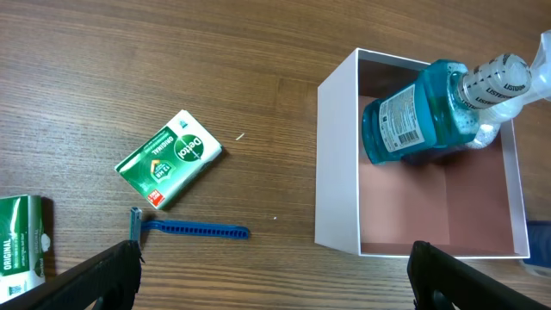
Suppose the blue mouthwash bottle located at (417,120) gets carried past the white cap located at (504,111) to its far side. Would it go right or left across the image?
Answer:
right
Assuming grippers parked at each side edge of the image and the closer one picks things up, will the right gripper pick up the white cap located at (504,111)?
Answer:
yes
